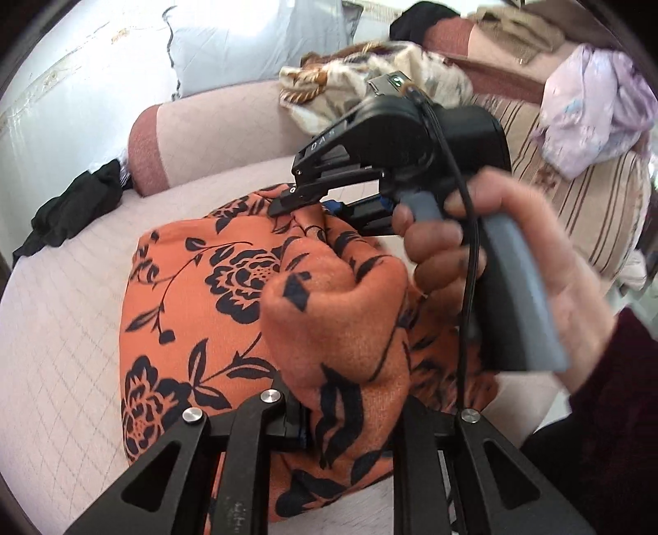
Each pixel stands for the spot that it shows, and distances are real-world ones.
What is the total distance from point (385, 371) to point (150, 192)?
2.216ft

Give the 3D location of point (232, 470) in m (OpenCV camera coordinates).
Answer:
(-0.024, 0.046, 0.047)

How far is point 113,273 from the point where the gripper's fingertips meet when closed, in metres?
0.351

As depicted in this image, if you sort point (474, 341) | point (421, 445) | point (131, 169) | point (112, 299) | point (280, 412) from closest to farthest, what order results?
point (421, 445) < point (280, 412) < point (474, 341) < point (112, 299) < point (131, 169)

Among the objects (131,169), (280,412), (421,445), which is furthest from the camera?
(131,169)

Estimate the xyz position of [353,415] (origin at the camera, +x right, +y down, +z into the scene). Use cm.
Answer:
(0.7, 3.6, 6.2)

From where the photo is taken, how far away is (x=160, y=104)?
476 millimetres

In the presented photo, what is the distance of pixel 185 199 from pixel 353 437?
0.507m

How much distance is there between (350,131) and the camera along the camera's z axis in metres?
0.104

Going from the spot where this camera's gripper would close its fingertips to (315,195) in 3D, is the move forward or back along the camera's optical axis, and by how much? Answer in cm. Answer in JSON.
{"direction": "forward", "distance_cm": 2.6}

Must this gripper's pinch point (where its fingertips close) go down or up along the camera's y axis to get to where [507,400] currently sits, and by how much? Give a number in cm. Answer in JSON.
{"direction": "down", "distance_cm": 7.4}

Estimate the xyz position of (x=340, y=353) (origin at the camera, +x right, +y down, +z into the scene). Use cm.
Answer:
(0.3, 1.7, 6.0)

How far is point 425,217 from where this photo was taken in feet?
0.380

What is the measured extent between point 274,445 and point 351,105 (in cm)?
62.0

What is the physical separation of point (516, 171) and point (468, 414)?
0.634 meters

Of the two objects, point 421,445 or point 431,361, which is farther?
point 431,361

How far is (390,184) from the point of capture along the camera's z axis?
0.418 feet

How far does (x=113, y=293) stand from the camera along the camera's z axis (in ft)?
0.816

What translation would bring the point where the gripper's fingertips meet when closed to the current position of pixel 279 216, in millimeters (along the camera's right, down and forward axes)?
(-35, -83, 50)

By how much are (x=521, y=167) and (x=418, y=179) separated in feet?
1.861

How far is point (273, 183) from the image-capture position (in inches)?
17.63

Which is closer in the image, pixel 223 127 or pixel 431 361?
pixel 431 361

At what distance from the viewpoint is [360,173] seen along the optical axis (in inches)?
5.12

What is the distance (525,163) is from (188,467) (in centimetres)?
71.3

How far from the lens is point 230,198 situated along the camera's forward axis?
0.409 metres

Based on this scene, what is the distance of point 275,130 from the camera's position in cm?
54.0

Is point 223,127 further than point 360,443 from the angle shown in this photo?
Yes
